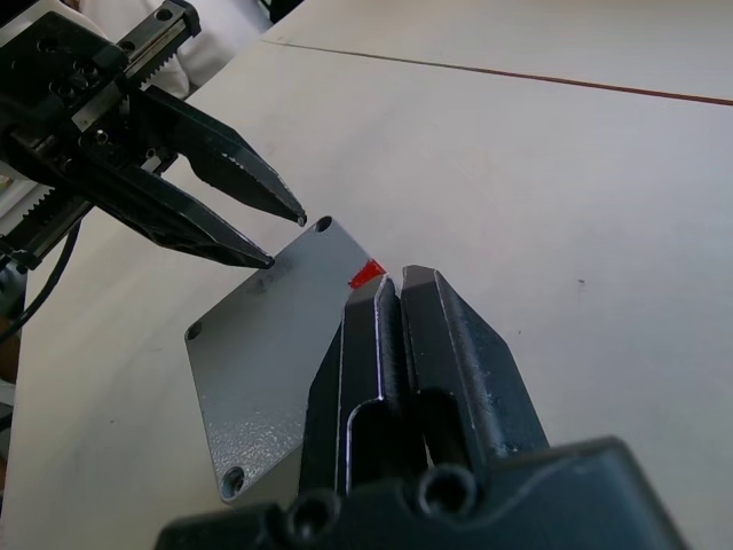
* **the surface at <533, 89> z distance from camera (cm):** 24.8
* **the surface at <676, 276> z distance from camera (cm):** 15.0
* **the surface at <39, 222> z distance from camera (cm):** 15.6
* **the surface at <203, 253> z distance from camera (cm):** 16.0
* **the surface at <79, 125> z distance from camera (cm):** 14.5
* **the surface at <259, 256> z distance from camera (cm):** 14.9
